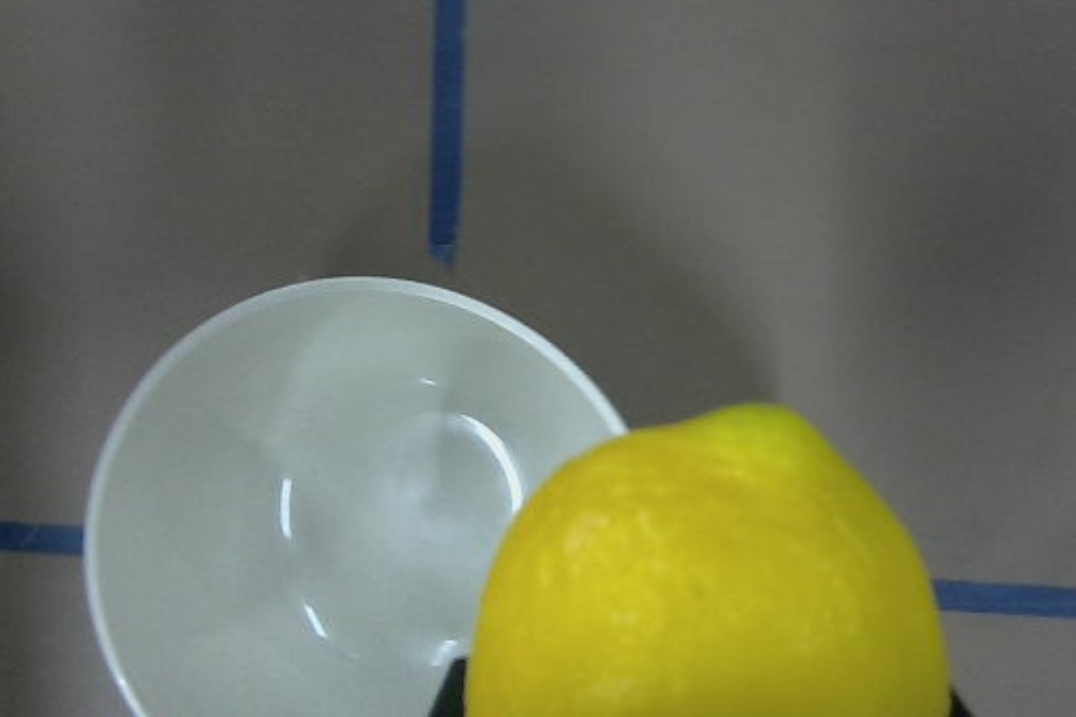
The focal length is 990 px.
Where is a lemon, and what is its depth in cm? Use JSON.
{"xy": [707, 656], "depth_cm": 11.3}
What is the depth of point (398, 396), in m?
0.315
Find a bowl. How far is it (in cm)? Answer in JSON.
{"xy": [315, 475], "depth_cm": 31.8}
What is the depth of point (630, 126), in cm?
30.8
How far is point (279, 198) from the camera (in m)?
0.318
